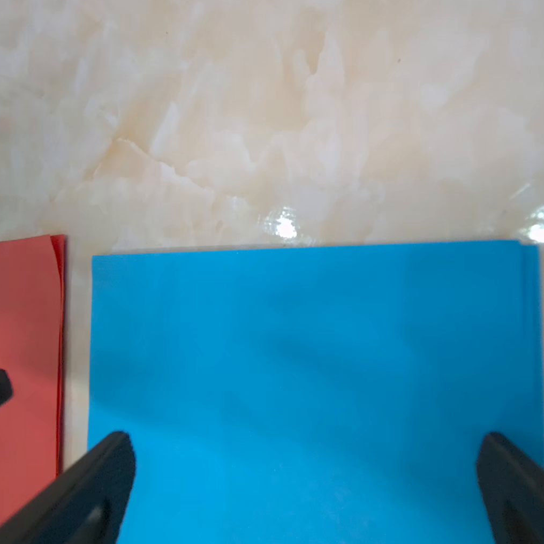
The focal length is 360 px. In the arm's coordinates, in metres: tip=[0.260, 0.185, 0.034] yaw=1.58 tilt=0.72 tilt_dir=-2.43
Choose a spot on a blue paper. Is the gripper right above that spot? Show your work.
Blue paper: at (308, 381)
Going straight down, the gripper lands at: (345, 431)
Gap right in the picture: about -0.014 m
Gap up in the picture: about 0.013 m
Picture right, in the arm's axes = (cos(yaw), sin(yaw)) = (cos(1.58), sin(1.58)) = (-0.009, 1.000)
Picture up, in the arm's axes = (-sin(yaw), cos(yaw)) = (-1.000, -0.009)
Move = gap right * picture right + gap up * picture up = -0.014 * (-0.009, 1.000) + 0.013 * (-1.000, -0.009) = (-0.013, -0.014) m
New position = tip + move = (0.260, 0.185) + (-0.013, -0.014) = (0.247, 0.171) m
Distance to move = sqrt((-0.013)^2 + (-0.014)^2) = 0.019 m
Lined up (within 0.02 m)? 0.019 < 0.02, so yes
